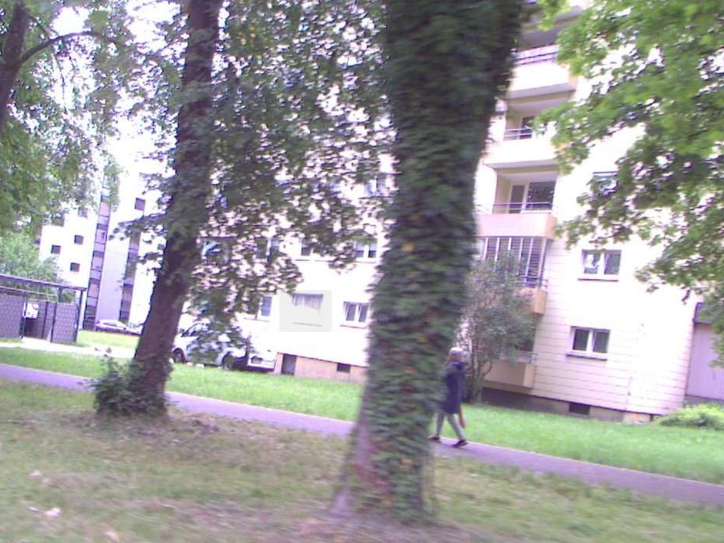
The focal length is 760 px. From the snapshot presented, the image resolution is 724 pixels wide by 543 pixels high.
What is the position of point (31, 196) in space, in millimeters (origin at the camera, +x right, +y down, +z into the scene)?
(-11094, -2436, 25479)

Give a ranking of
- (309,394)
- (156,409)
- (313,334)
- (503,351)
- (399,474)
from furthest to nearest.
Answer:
(313,334) > (503,351) > (309,394) > (156,409) > (399,474)

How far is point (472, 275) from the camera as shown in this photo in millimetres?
5881

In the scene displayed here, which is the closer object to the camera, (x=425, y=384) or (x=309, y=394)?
(x=425, y=384)

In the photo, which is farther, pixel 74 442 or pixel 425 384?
pixel 74 442

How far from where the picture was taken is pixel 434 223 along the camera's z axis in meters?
5.53

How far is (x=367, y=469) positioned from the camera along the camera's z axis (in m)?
5.68

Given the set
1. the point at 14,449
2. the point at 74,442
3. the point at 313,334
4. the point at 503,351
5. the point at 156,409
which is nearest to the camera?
the point at 14,449

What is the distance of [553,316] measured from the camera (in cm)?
2759

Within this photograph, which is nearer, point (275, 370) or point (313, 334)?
point (275, 370)

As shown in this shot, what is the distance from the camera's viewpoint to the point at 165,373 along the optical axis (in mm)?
11558

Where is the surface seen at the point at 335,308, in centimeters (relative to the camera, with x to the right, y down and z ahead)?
(-114, 153, 3269)

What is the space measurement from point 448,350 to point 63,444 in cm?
546

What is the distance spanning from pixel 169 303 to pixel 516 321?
14794 mm

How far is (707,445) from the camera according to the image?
19.8 meters

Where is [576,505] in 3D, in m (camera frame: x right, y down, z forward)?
(2.58, 2.71, 9.09)

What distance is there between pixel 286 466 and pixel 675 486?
20.8ft

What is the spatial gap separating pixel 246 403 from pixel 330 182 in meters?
8.67

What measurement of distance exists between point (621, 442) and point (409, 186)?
1503cm

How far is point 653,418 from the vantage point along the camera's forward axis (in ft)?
90.2

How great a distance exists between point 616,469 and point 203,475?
316 inches

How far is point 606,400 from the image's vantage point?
84.4 ft

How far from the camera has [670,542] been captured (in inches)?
294
